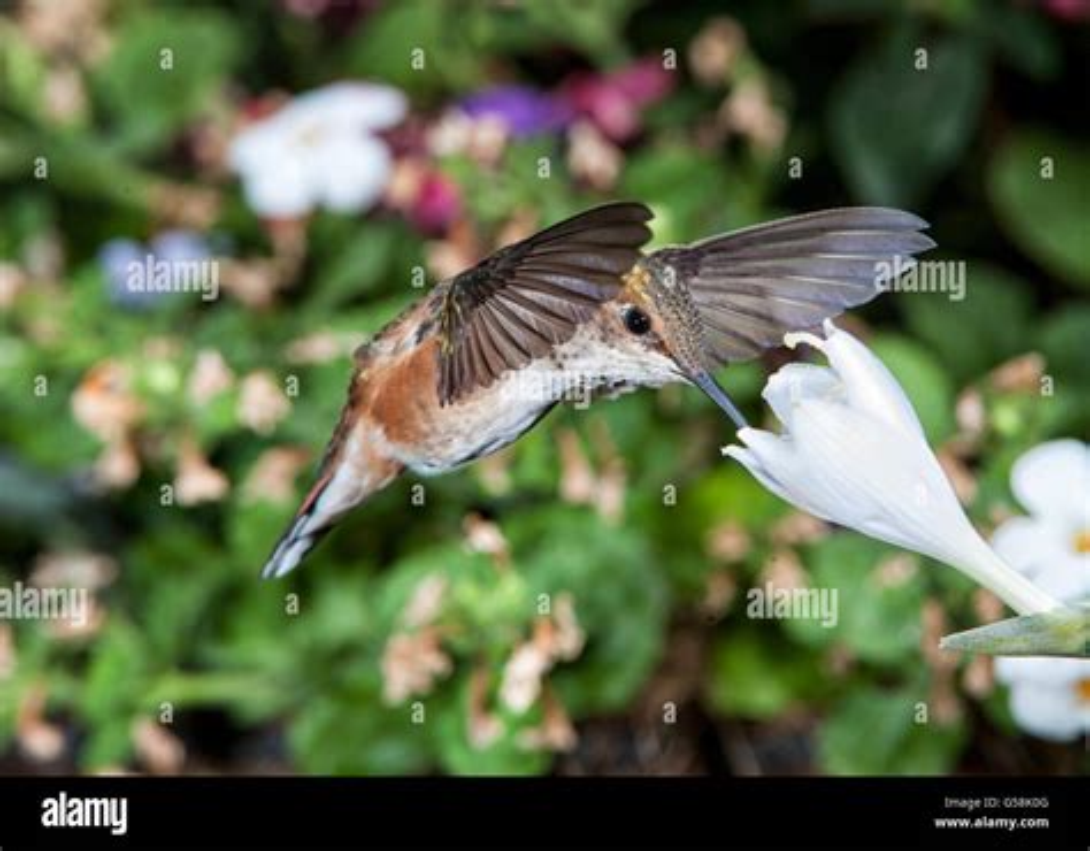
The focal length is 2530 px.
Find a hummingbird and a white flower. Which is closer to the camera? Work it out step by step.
Hummingbird: at (585, 336), depth ≈ 28.7 cm
White flower: at (870, 463), depth ≈ 31.9 cm
Compare the depths: 28.7 < 31.9
Answer: hummingbird
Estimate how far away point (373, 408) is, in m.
0.32
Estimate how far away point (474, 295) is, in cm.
29.5
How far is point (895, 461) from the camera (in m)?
0.32
